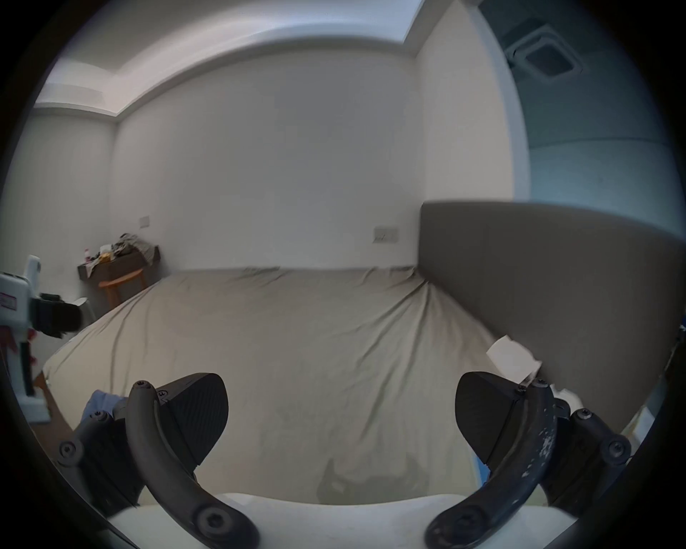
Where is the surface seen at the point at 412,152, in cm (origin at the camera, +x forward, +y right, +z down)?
(122.5, 49.3, -87.1)

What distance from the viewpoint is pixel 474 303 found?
73.4cm

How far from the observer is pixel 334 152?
1.22m

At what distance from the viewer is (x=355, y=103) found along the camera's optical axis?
110.9 centimetres

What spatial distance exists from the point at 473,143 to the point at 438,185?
418 mm

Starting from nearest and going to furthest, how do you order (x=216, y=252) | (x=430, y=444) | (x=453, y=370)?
(x=430, y=444) → (x=453, y=370) → (x=216, y=252)

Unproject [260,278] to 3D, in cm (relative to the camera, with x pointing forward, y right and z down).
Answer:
(124.9, -54.1, 2.6)

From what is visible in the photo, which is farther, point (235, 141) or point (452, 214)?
point (235, 141)

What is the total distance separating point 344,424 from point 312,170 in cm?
138.9

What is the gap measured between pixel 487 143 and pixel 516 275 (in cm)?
58.6

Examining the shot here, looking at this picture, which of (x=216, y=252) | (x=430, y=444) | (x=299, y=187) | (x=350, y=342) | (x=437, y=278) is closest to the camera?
(x=430, y=444)

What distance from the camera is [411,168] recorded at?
1.26 m

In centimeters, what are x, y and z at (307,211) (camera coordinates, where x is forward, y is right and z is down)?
(134.5, -24.6, -43.9)

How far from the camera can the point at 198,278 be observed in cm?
122.7

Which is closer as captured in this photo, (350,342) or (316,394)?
(316,394)

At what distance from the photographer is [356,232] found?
1.40 meters

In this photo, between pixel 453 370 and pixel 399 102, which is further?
pixel 399 102

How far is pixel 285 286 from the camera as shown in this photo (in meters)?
1.12

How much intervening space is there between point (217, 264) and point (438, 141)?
72.81 inches

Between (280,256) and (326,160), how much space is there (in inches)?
29.89

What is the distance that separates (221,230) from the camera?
1.36 metres

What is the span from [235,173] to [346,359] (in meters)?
1.44

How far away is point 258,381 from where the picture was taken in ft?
1.53
